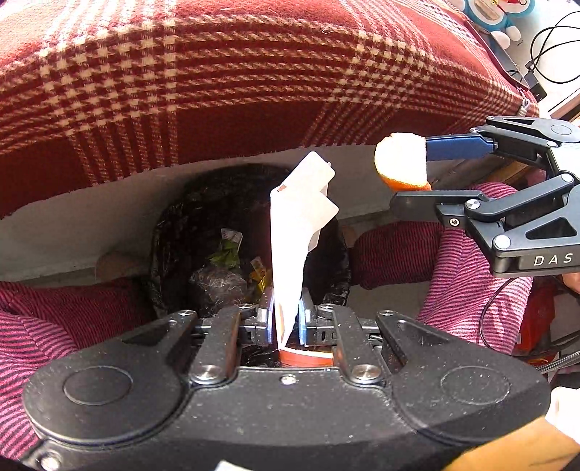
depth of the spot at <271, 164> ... 37.2 cm
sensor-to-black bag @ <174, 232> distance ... 31.3 cm
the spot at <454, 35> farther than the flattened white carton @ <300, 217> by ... 7.6 cm
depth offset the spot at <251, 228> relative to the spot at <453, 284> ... 19.4 cm
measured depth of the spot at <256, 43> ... 13.5 cm
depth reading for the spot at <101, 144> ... 15.9 cm
